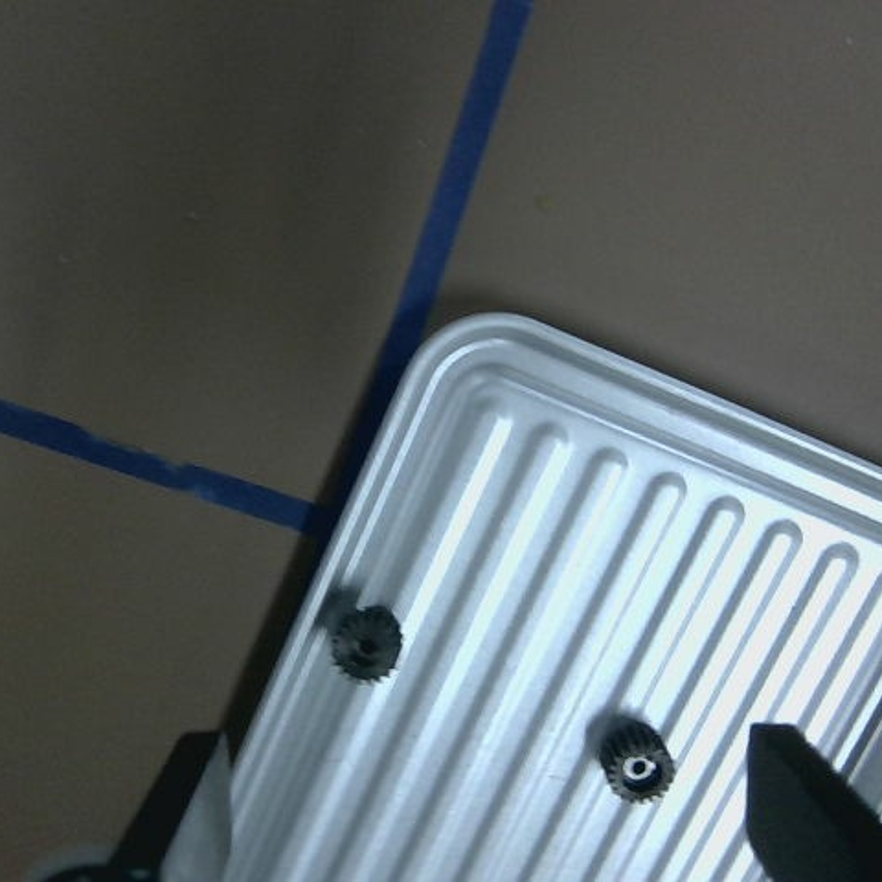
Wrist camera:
With respect to the gripper tips, the lateral displacement of the small toothed wheel at [368, 638] is 0.03 meters to the left.
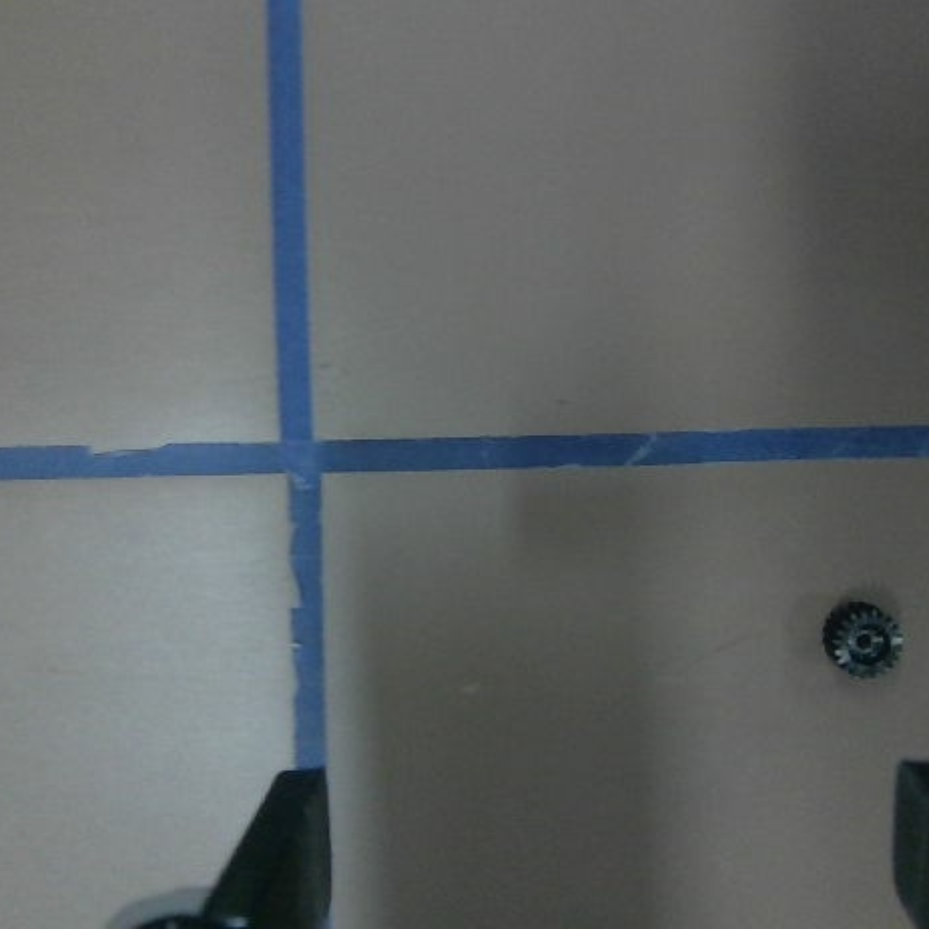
With respect to the gripper tips, the lateral displacement of the small toothed wheel at [859, 637] is 0.09 meters to the right.
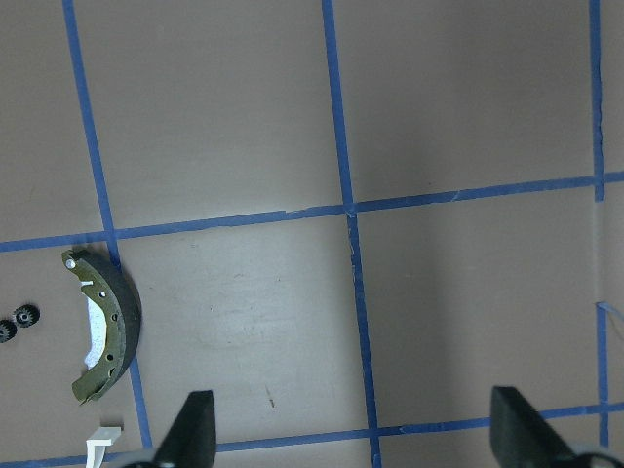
With respect to the gripper tips, the lateral displacement of the small toothed wheel at [26, 314] is 0.31 meters to the left.
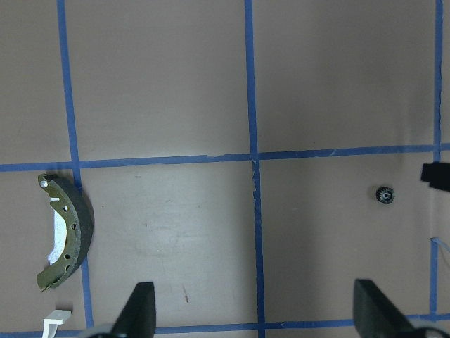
With respect to the gripper tips, the lateral displacement of the small toothed wheel at [384, 193] is 0.20 meters to the right.
